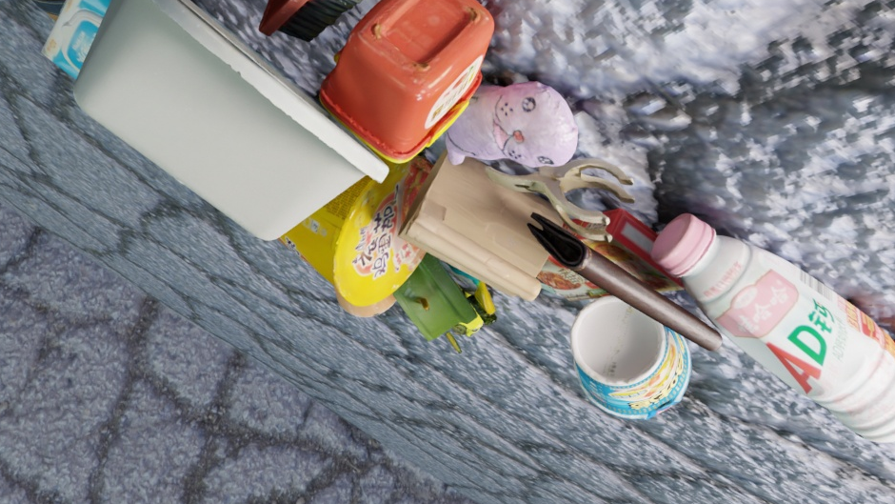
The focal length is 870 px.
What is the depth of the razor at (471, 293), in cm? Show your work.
Edge pixels: (448, 264), (487, 325)
True size across the line of sight: about 7.5 cm
Size in pixels = sqrt((487 - 448)^2 + (325 - 264)^2) = 72 px
Depth = focal length * true size / size in pixels = 870 * 7.5 / 72 = 90.6 cm
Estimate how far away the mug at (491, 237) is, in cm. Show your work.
Edge pixels: (419, 192), (547, 261)
True size across the line of sight: about 11.1 cm
Size in pixels = sqrt((547 - 419)^2 + (261 - 192)^2) = 145 px
Depth = focal length * true size / size in pixels = 870 * 11.1 / 145 = 66.6 cm
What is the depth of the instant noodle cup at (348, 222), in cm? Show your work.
Edge pixels: (302, 258), (431, 164)
True size across the line of sight: about 13.8 cm
Size in pixels = sqrt((431 - 302)^2 + (258 - 164)^2) = 160 px
Depth = focal length * true size / size in pixels = 870 * 13.8 / 160 = 75.0 cm
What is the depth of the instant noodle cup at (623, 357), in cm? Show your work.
Edge pixels: (619, 299), (619, 417)
True size across the line of sight: about 9.5 cm
Size in pixels = 417 - 299 = 118 px
Depth = focal length * true size / size in pixels = 870 * 9.5 / 118 = 70.0 cm
